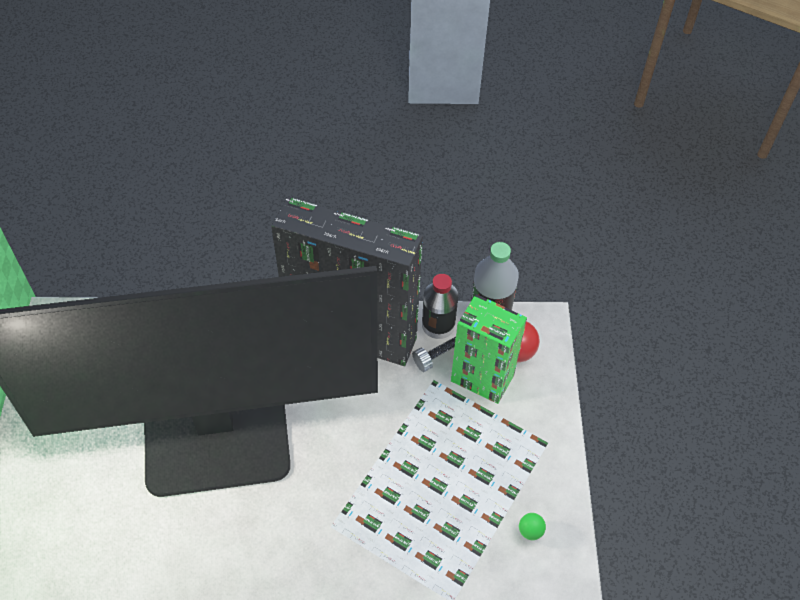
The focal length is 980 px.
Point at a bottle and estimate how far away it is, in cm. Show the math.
Location: (439, 307)
Opposite edges: (423, 305), (456, 307)
Apparent size = √((456 - 423)² + (307 - 305)²) = 33 px
Real size ≈ 5.5 cm
Depth = focal length × real size / apparent size = 980 × 5.5 / 33 = 163.3 cm
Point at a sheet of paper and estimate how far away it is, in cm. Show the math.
Location: (440, 489)
Opposite edges: (391, 564), (487, 410)
Apparent size = √((487 - 391)² + (564 - 410)²) = 181 px
Real size ≈ 29.2 cm
Depth = focal length × real size / apparent size = 980 × 29.2 / 181 = 158.1 cm
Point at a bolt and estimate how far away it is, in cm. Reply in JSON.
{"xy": [427, 357], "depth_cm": 157.8}
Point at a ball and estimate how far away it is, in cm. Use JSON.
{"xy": [532, 526], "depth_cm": 141.7}
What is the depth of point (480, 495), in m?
1.484
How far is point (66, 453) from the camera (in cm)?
151.2
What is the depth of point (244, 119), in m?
2.833
